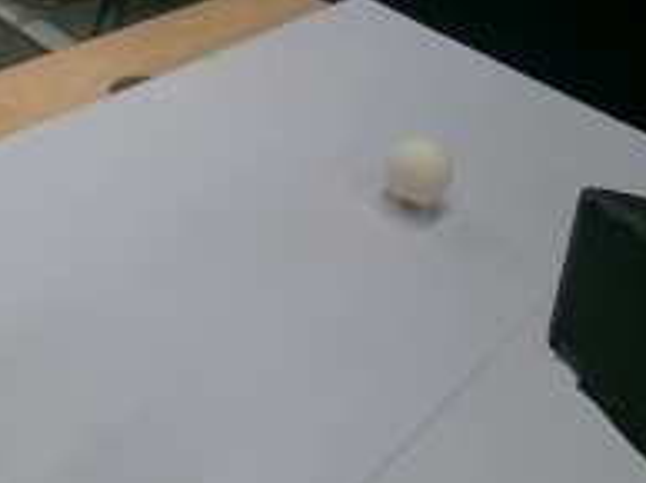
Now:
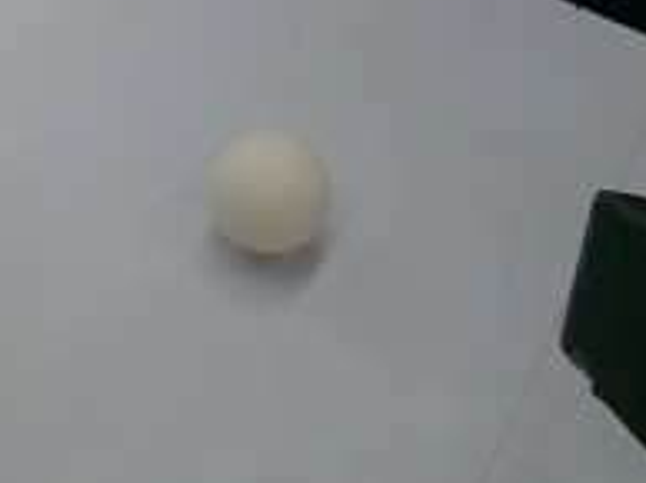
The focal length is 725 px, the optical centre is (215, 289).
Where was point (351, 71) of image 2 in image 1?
[467, 134]
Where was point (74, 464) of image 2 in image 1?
[308, 274]
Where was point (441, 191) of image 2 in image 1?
[515, 199]
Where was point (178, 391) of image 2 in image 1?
[360, 256]
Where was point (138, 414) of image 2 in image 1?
[340, 261]
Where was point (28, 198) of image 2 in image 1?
[281, 164]
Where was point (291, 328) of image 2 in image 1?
[422, 242]
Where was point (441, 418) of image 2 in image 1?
[502, 293]
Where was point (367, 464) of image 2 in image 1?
[459, 303]
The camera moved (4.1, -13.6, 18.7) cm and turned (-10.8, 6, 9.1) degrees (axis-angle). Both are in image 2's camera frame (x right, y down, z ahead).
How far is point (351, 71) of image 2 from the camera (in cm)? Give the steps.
Same point in image 1: (467, 134)
Lens distortion: small
With the camera's turn undone = (467, 134) rotated by (10.8, -6, -9.1) degrees = (359, -44)
Shift in y = -44 - 71 = -115 px
Pixels from centre = -44 - 289 = -333 px
Depth = (focal length * move down - pixels from centre * move ahead) / shift = (725 * (-13.6) - (-333) * 18.7) / (-115) = (-9860 - (-6227.1)) / (-115) = -3632.9 / (-115) = 31.6 cm
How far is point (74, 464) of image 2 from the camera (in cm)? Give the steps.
Same point in image 1: (308, 274)
Lens distortion: small
With the camera's turn undone = (308, 274) rotated by (10.8, -6, -9.1) degrees = (218, 127)
Shift in y = 127 - 464 = -337 px
Pixels from centre = 127 - 289 = -162 px
Depth = (focal length * move down - pixels from centre * move ahead) / shift = (725 * (-13.6) - (-162) * 18.7) / (-337) = (-9860 - (-3029.4)) / (-337) = -6830.6 / (-337) = 20.3 cm
